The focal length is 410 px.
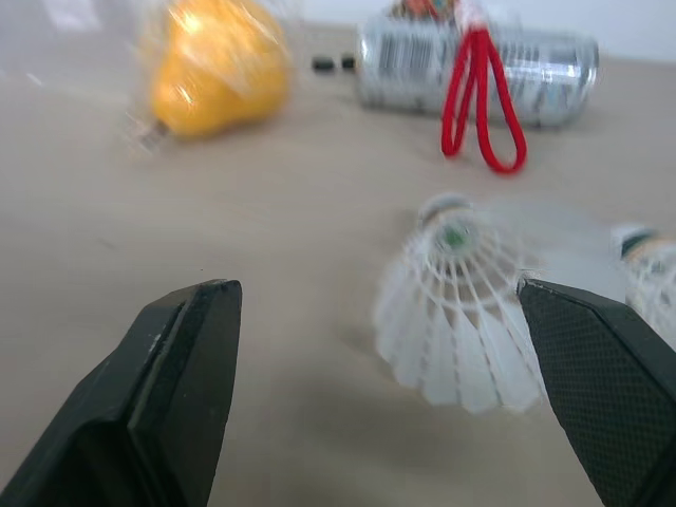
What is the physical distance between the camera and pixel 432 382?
0.439ft

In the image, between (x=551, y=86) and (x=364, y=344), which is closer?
(x=364, y=344)

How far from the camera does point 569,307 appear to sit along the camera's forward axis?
0.080 meters

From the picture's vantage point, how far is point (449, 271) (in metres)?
0.175

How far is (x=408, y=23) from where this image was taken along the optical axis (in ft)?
0.881

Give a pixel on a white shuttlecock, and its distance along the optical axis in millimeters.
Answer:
(454,318), 158 millimeters

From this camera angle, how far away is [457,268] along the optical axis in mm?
176

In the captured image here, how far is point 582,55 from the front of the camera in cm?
26.9

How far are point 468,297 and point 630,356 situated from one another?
10.2 cm

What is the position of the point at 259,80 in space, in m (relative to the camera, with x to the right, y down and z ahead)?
(-0.049, -0.104, 0.246)

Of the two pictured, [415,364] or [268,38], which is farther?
[268,38]

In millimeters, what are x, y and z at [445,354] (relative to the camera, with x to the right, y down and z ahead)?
(37, 36, 145)

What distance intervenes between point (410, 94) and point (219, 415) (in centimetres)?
27.3

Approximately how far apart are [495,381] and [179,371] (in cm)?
10.9

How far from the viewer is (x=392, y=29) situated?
269mm

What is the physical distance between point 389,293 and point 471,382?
4.7cm

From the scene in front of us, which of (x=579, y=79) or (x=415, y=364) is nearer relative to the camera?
(x=415, y=364)

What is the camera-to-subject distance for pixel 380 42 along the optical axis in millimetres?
274
